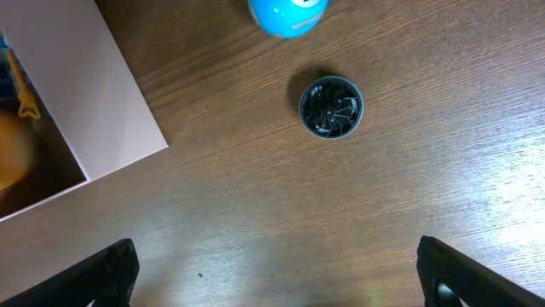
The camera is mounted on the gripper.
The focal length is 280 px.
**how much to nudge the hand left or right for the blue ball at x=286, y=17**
It's 1.1 centimeters to the right.

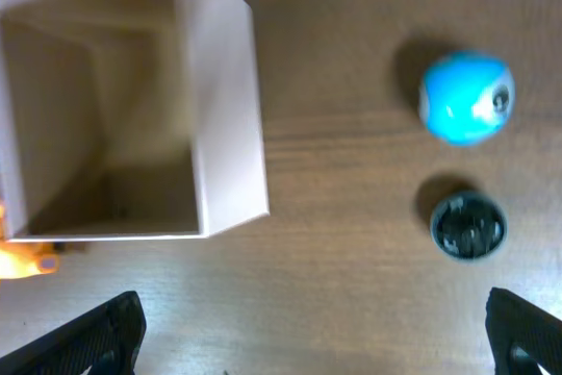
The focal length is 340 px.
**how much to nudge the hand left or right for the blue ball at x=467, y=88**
It's 9.9 centimeters to the right.

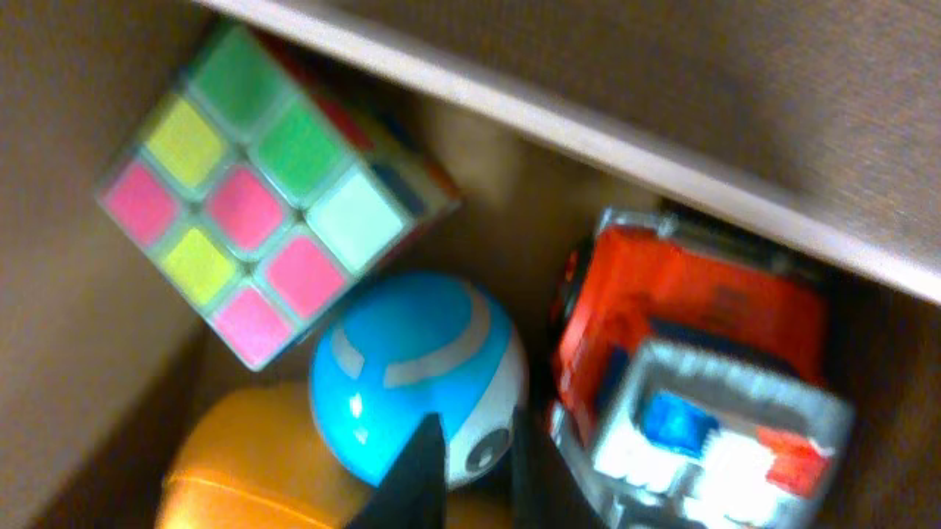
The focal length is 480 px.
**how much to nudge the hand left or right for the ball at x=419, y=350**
It's 1.2 centimeters to the left.

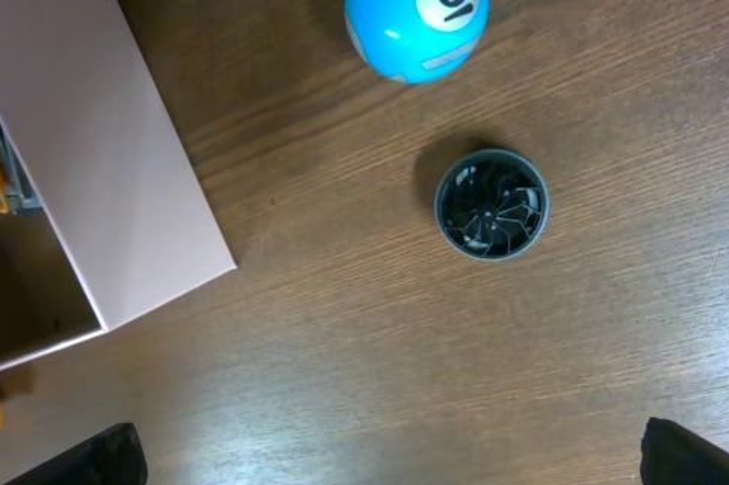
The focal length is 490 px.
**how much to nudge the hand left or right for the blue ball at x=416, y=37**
It's 1.4 centimeters to the right.

